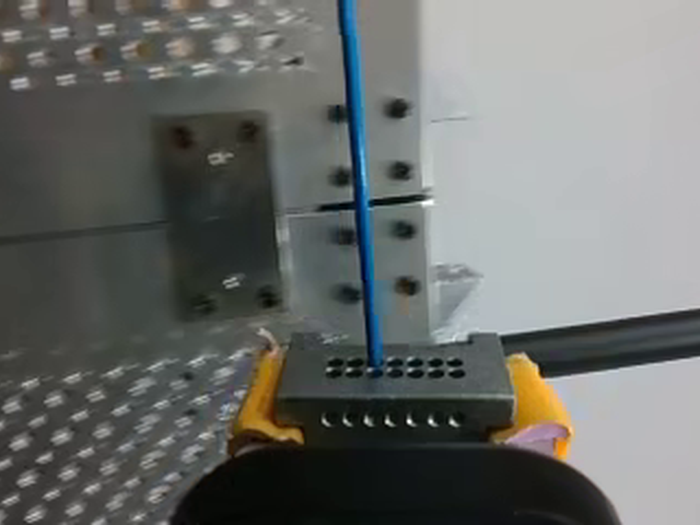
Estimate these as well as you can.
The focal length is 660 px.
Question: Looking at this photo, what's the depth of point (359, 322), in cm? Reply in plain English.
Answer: Around 34.3 cm.

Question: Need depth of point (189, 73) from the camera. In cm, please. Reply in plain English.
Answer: It's about 31.4 cm away.

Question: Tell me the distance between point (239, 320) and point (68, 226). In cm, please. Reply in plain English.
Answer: It comes to 9.1 cm.

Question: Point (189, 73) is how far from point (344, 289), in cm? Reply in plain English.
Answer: Roughly 12.7 cm in a straight line.

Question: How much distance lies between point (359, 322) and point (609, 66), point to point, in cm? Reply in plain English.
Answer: About 19.5 cm apart.

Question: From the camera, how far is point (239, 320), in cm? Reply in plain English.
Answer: Close to 33.6 cm.

